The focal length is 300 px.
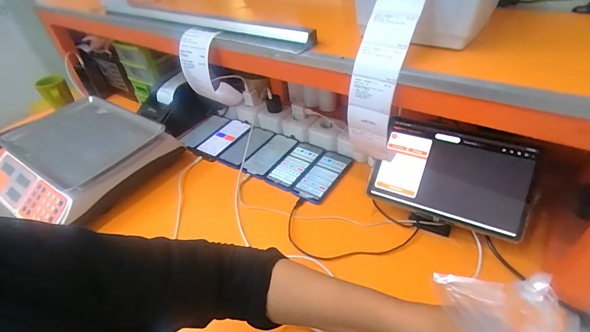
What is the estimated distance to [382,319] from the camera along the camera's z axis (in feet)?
0.924

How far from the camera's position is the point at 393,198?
57.5 centimetres

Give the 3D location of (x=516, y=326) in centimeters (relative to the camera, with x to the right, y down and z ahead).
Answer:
(17.3, 12.5, 23.7)

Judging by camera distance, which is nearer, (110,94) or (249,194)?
(249,194)

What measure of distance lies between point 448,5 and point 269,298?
15.91 inches

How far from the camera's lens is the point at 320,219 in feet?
2.018

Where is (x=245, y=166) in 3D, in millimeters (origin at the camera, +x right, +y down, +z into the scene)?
(-121, 1, 747)

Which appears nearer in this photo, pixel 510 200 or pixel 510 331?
pixel 510 331

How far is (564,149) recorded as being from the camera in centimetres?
56.7

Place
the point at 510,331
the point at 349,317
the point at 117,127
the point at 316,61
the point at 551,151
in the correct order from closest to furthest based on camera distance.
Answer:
the point at 510,331 → the point at 349,317 → the point at 316,61 → the point at 551,151 → the point at 117,127

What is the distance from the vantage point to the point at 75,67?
0.982 m

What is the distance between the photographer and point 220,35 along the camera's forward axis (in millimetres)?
552

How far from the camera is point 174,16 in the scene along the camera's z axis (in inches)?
23.68

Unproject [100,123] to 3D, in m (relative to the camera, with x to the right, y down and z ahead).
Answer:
(-0.494, -0.108, 0.769)

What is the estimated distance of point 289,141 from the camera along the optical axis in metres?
0.807

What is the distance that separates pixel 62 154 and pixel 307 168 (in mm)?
547

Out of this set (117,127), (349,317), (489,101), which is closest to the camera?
(349,317)

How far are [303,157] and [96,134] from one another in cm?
50.6

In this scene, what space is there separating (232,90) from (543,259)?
660mm

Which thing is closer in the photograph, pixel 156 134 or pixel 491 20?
pixel 491 20

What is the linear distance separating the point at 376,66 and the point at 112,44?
801mm

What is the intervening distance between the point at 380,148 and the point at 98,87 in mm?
1093

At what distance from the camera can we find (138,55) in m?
0.817
